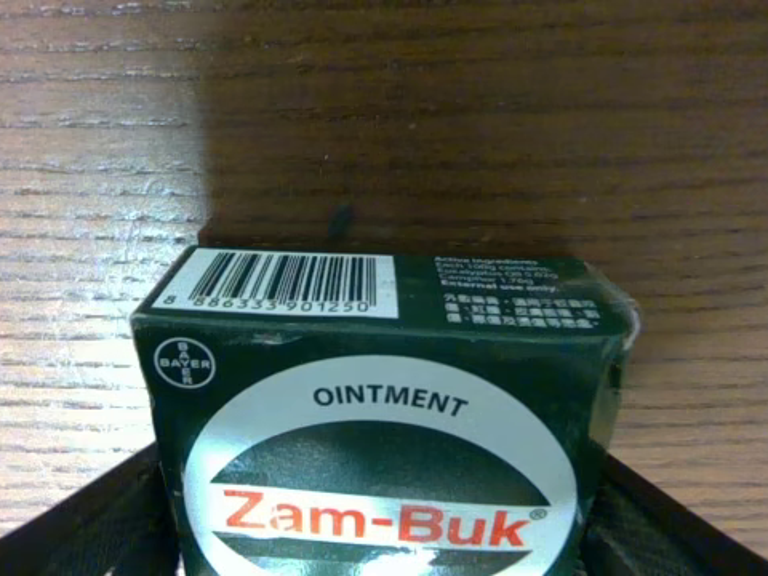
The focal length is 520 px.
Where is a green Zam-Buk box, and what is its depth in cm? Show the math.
Pixel: (384, 386)
Opposite edges: (153, 410), (612, 424)
Size in the image = √((612 − 153)² + (424 − 410)²) = 459 px
Physical size ≈ 5.9 cm
Distance from the camera = focal length × physical size / size in the image = 520 × 5.9 / 459 = 6.7 cm
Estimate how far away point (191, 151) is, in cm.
7.7
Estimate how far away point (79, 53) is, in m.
0.071
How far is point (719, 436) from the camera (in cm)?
10.1
